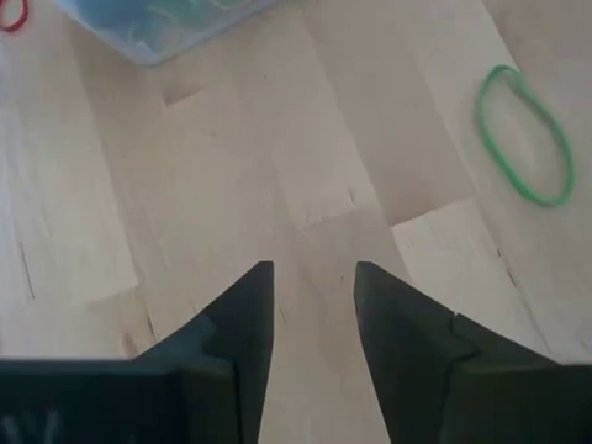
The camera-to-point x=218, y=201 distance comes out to 22.4 cm.
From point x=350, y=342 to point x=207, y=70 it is 17.5 cm.
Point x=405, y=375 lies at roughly 7.6 cm from the camera.
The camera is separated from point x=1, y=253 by 23.4 cm.
